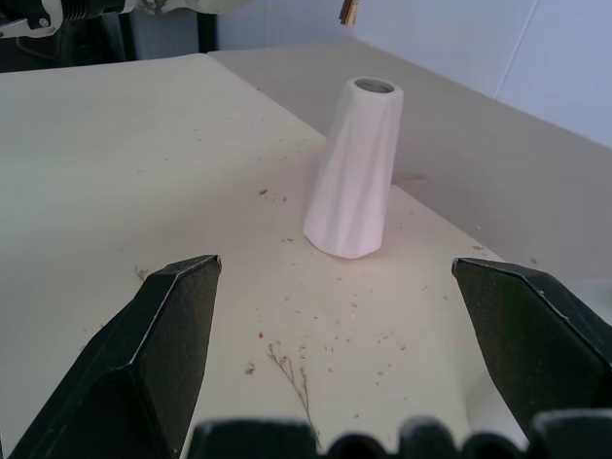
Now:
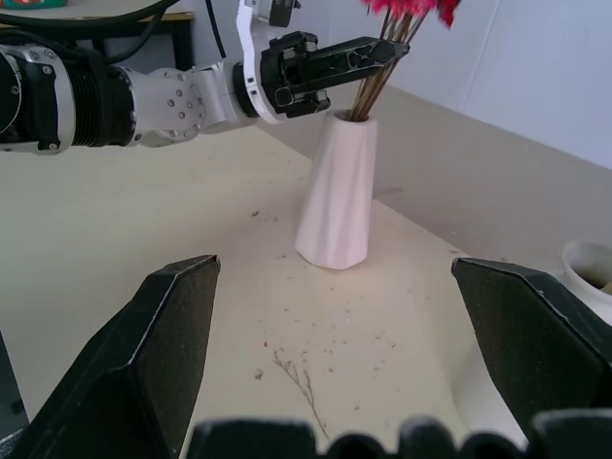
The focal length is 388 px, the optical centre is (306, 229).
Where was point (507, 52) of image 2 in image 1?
[553, 33]
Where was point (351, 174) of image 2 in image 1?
[370, 153]
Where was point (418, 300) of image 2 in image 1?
[434, 298]
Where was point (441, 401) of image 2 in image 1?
[451, 415]
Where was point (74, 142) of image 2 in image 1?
moved
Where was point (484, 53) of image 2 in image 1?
[526, 33]
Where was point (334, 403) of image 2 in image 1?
[331, 408]
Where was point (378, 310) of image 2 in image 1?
[388, 307]
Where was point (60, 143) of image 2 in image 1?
moved
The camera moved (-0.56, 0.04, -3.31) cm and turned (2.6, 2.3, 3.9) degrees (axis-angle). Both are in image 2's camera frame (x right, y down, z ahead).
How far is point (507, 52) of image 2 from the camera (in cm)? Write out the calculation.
Match in image 1: (553, 33)
Lens distortion: small
Without the rotation = (553, 33) rotated by (-2.6, -2.3, -3.9) degrees = (514, 44)
Parallax in y = 44 − 52 = -8 px, too small to triangulate
Estimated depth ≈ 67.5 cm
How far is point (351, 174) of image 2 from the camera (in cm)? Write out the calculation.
Match in image 1: (370, 153)
Lens distortion: small
Without the rotation = (370, 153) rotated by (-2.6, -2.3, -3.9) degrees = (349, 168)
Parallax in y = 168 − 174 = -6 px, too small to triangulate
Estimated depth ≈ 32.3 cm
